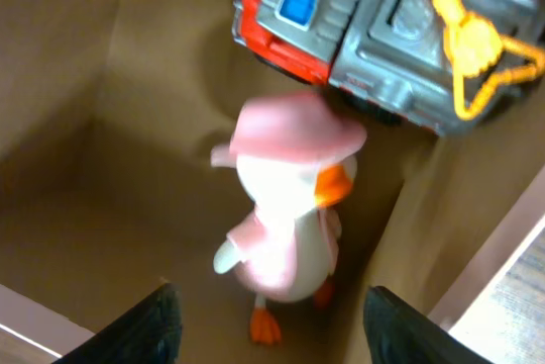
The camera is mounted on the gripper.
What's the hand-relative offset to the duck @ (293, 147)?
[A] right: 0.7cm, up: 2.9cm, forward: 5.3cm
[B] right: 0.7cm, down: 2.9cm, forward: 5.3cm
Answer: [A]
